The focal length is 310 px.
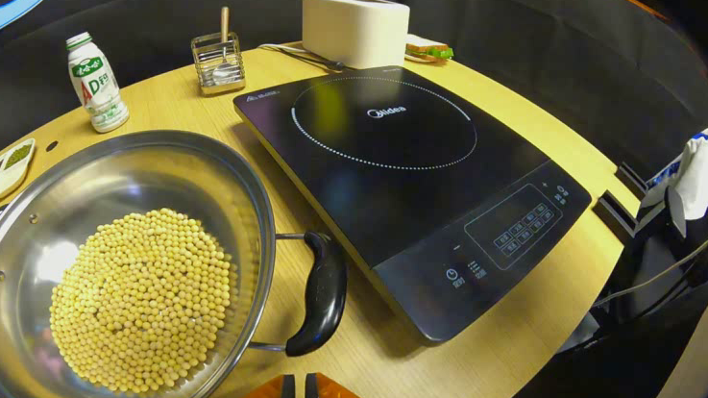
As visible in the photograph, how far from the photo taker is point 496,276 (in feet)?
0.612

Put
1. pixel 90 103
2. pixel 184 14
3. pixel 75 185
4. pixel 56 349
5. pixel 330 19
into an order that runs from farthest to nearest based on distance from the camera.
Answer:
pixel 184 14 → pixel 330 19 → pixel 90 103 → pixel 75 185 → pixel 56 349

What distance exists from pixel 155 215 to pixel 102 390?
0.177 metres

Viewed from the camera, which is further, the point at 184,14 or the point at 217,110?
the point at 184,14

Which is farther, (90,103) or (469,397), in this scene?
(90,103)

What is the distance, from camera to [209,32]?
0.623 metres

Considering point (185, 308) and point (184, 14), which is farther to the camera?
point (184, 14)

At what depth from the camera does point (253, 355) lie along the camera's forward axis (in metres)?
0.175

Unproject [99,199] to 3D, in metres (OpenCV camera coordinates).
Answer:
(-0.235, -0.009, 0.216)

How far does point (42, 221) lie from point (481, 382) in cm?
40.5

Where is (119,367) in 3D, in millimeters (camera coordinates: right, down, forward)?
(-158, 129, 134)

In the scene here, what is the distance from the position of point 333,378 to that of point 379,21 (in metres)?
0.523

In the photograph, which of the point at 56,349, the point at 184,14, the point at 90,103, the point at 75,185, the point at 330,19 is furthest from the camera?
the point at 184,14

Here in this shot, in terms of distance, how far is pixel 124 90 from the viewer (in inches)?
19.04

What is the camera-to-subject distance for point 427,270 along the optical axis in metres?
0.186

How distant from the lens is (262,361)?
0.172m

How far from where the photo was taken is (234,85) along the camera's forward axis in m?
0.438

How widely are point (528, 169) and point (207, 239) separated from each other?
0.303 meters

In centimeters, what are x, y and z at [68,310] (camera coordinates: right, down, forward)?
(-22.9, 9.7, 15.3)

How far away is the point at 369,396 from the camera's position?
164 millimetres

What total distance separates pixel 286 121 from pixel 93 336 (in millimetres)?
279

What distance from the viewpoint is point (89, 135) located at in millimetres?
363

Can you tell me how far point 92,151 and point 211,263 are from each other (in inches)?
6.82
